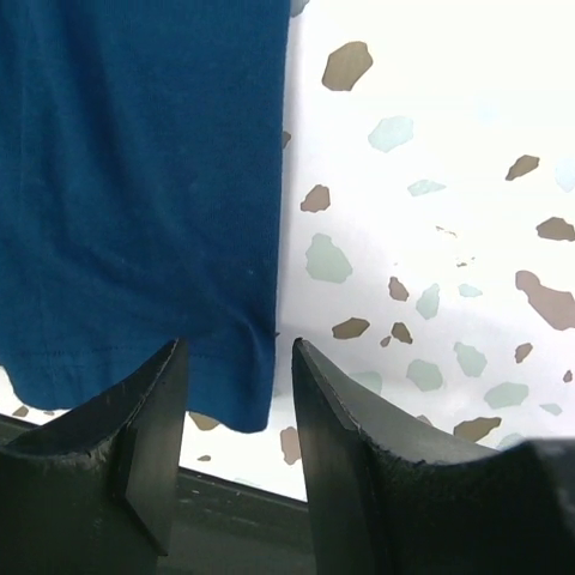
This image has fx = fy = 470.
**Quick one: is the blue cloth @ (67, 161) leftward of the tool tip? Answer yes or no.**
Yes.

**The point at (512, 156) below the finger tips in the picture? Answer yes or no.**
No.

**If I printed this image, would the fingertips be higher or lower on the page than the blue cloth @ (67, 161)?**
Lower.

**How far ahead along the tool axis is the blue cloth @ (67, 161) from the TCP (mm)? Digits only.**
56

